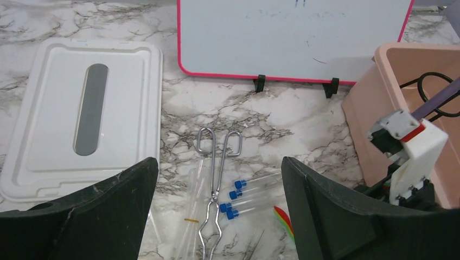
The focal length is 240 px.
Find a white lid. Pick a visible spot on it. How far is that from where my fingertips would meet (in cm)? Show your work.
Where the fingertips would meet: at (220, 162), depth ≈ 14.9 cm
White lid: at (90, 112), depth ≈ 37.9 cm
Forward = object depth - fingertip depth = 37.9 - 14.9 = 23.0 cm
Right of the fingertips ≈ -22.3 cm
Down from the fingertips ≈ -5.2 cm
Total distance = √(forward² + right² + down²) = √(23.0² + (-22.3)² + (-5.2)²) = 32.5 cm
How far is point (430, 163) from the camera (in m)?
0.20
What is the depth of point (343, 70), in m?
0.46
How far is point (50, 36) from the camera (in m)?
0.44
